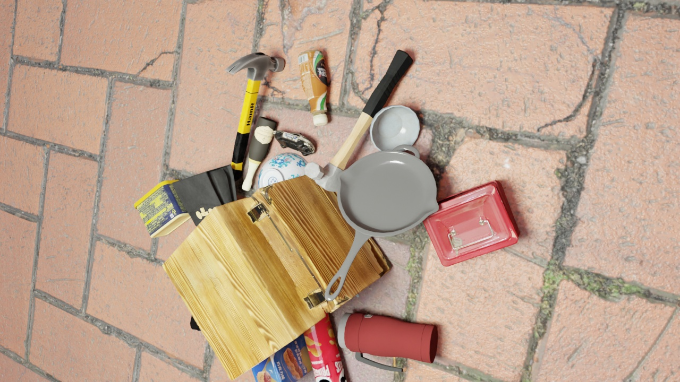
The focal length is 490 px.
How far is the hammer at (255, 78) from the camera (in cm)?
116.0
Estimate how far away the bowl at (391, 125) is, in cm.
101.9
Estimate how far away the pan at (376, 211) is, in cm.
93.7
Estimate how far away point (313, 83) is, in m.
1.075
